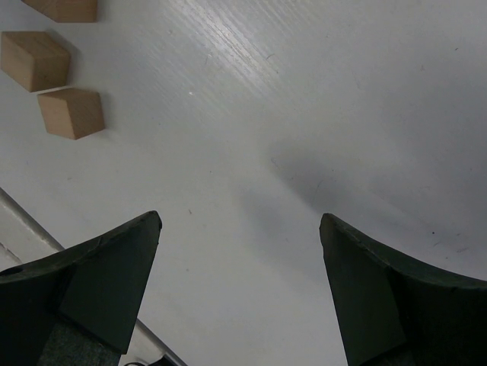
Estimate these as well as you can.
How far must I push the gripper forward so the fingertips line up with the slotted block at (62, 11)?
12.1cm

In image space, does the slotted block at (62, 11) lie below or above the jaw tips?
above

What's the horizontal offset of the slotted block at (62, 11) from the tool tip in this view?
11.5cm left

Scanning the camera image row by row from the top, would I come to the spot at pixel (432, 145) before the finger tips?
yes

